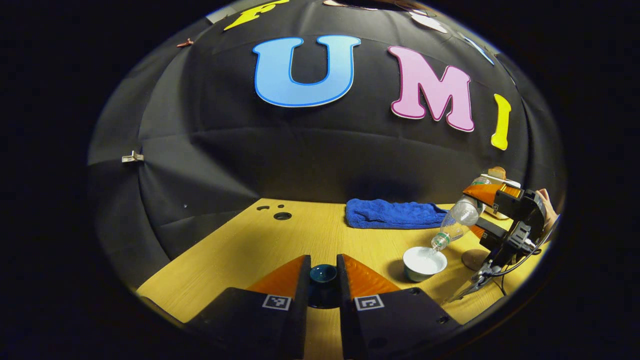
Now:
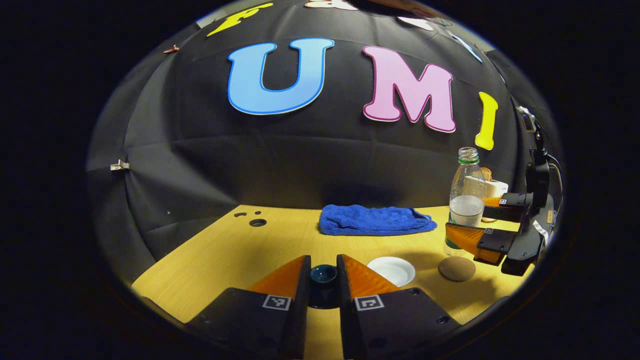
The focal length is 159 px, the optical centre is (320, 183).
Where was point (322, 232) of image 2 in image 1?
[350, 225]
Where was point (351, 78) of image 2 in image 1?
[378, 75]
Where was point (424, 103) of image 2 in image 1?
[446, 103]
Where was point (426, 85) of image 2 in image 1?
[447, 85]
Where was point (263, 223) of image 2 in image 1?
[288, 216]
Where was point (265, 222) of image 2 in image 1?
[290, 215]
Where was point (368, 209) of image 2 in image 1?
[391, 204]
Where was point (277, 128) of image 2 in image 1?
[306, 121]
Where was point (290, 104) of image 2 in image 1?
[321, 97]
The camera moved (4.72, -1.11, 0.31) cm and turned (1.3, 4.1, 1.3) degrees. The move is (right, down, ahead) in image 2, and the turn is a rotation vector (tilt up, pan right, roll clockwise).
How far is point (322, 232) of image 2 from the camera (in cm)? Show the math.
Match in image 1: (350, 225)
Lens distortion: too large to triangulate
Depth ~ 42.1 cm
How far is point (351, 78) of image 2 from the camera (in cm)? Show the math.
Match in image 1: (378, 75)
Lens distortion: too large to triangulate
Depth ~ 35.7 cm
